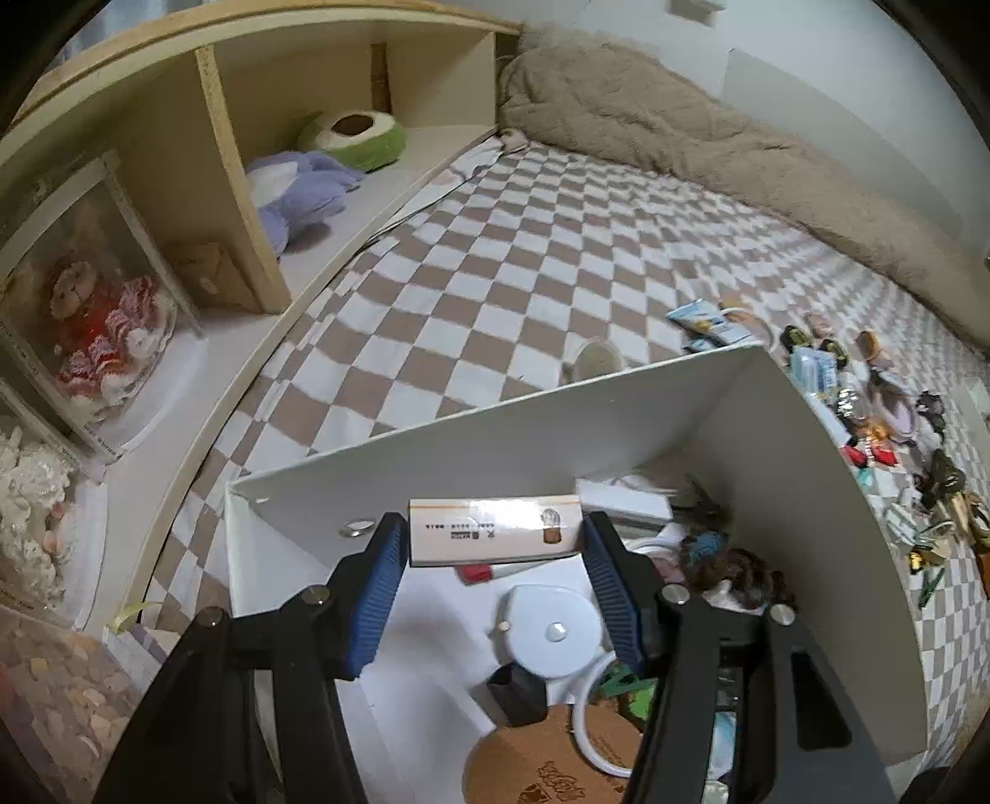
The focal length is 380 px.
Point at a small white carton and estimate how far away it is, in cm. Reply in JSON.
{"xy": [495, 531], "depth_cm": 10.9}
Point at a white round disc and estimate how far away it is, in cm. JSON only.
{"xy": [550, 630], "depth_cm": 17.6}
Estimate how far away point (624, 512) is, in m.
0.209
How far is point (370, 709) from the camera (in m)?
0.156
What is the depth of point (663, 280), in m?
0.400
